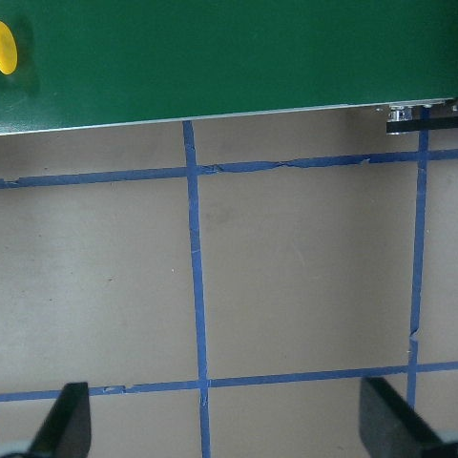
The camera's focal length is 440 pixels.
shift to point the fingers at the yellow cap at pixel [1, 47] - 16 centimeters left and 18 centimeters up
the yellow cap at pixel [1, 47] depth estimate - 34 centimeters
